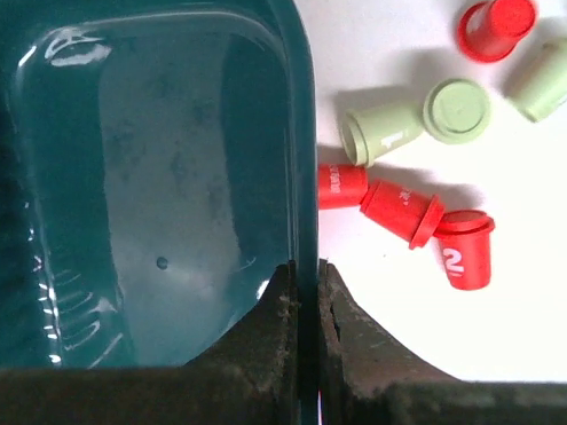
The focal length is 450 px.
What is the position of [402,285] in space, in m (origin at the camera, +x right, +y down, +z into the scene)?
(0.077, 0.047, 0.292)

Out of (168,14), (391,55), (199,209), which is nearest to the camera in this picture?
(168,14)

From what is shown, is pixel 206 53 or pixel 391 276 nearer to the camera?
pixel 206 53

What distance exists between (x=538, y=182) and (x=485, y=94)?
78mm

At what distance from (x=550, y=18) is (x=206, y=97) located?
0.703ft

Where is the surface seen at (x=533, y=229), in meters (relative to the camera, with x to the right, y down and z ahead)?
(0.156, 0.011, 0.279)

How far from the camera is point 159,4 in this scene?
19.4 cm

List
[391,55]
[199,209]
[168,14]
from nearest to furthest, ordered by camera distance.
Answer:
[168,14]
[199,209]
[391,55]

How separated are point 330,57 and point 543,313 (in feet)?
0.693

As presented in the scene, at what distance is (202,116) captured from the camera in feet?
0.682

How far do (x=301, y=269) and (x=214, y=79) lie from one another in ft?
0.396

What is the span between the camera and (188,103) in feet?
0.684

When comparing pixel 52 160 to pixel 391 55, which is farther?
pixel 391 55

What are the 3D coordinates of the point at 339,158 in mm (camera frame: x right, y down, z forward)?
(36, -35, 287)

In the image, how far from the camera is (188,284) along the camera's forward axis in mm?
227

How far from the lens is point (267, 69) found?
7.52 inches

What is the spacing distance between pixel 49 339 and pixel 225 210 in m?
0.121

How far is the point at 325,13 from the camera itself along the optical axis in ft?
0.913

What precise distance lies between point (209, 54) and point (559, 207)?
229 mm

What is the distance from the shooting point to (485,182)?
279 mm

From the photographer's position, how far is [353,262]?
0.294 meters

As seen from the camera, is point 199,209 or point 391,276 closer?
point 199,209

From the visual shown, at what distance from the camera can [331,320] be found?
0.093m
